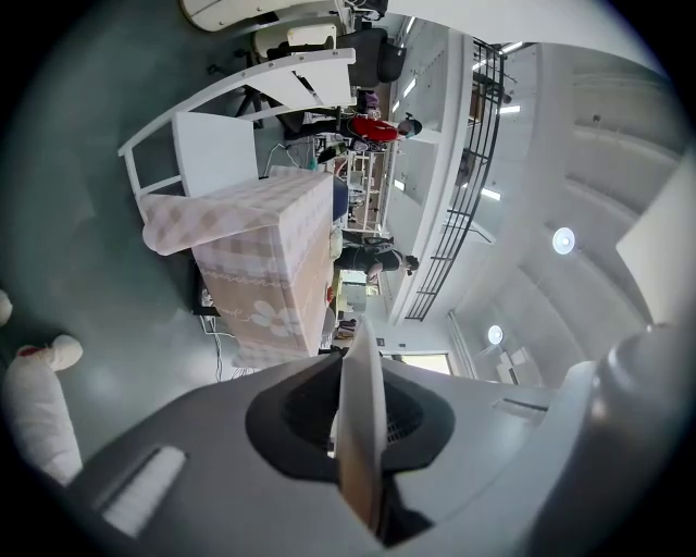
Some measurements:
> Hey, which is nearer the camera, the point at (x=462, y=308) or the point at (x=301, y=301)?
the point at (x=301, y=301)
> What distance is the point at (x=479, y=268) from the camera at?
4.12 m
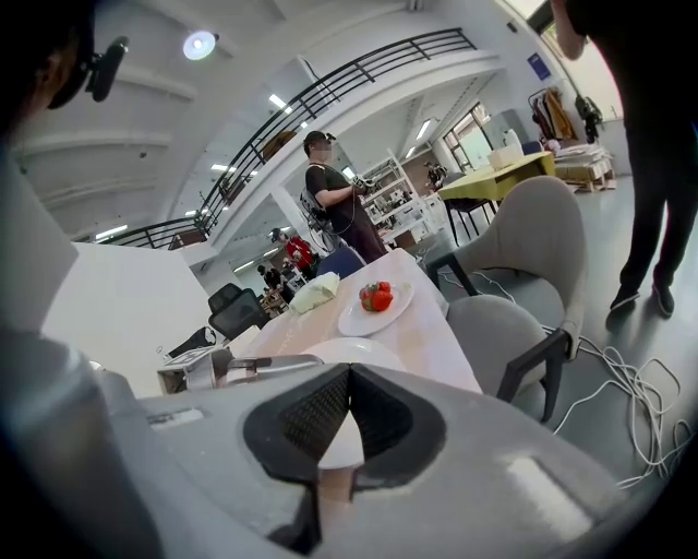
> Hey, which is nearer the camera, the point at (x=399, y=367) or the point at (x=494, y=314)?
the point at (x=399, y=367)
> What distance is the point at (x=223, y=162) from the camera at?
3.01 m
